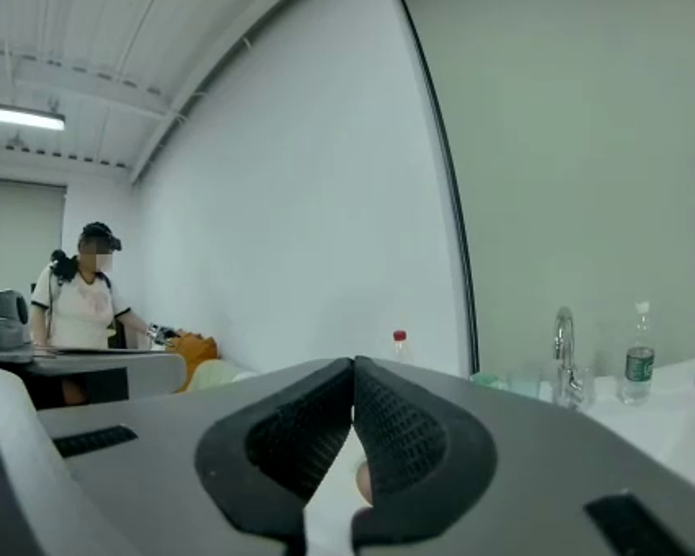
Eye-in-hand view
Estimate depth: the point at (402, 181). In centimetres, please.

The point at (402, 181) sits about 73.3 centimetres away.

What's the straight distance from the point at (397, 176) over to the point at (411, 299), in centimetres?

39.3 centimetres

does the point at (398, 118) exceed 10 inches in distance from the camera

yes

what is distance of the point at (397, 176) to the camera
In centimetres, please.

Close to 74.2 centimetres.

